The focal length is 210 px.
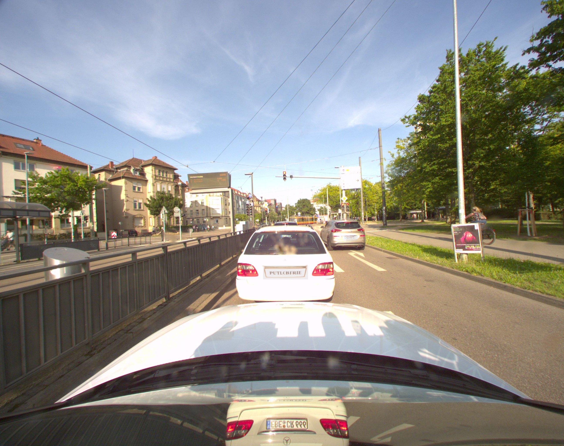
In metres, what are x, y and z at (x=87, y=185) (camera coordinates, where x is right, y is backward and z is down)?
(-26.84, -28.57, -4.85)

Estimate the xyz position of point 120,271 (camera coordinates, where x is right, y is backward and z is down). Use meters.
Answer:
(-2.11, -2.70, 0.63)

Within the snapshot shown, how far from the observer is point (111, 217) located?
150ft

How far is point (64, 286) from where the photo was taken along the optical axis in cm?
616

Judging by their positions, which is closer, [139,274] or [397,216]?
[139,274]

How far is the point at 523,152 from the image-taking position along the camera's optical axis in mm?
10971

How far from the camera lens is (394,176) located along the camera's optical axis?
2112 cm

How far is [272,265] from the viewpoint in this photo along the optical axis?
3412mm

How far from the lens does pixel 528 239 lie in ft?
32.2

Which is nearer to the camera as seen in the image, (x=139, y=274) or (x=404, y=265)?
(x=139, y=274)

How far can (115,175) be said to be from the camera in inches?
1764

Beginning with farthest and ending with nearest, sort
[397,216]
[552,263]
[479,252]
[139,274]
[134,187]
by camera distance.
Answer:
[397,216]
[134,187]
[479,252]
[552,263]
[139,274]

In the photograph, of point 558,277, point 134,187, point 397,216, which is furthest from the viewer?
point 397,216

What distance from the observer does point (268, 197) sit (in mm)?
23139

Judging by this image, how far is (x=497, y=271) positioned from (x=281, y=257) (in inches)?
223

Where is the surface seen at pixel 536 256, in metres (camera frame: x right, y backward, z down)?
(7.56, -6.38, 1.03)

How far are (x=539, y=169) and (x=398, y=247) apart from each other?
8.08m

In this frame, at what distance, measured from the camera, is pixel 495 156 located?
13.2m

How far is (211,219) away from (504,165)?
242 ft

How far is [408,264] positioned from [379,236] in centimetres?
923

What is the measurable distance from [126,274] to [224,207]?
7826 centimetres

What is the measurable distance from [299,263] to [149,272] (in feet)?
7.66
